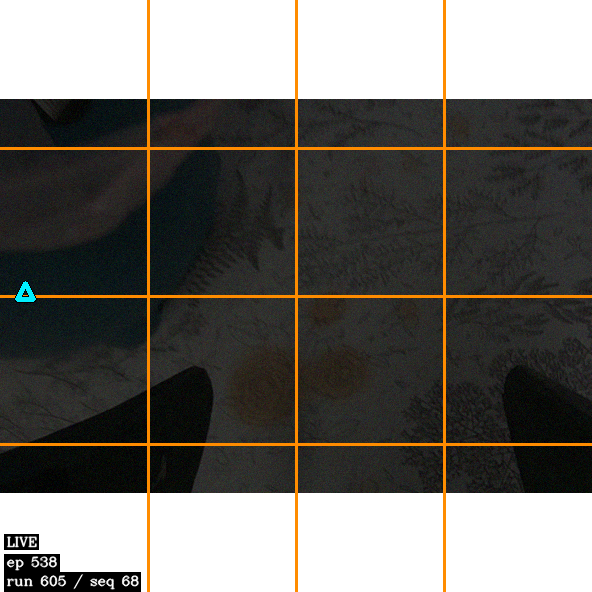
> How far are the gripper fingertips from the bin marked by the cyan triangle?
approximately 153 millimetres
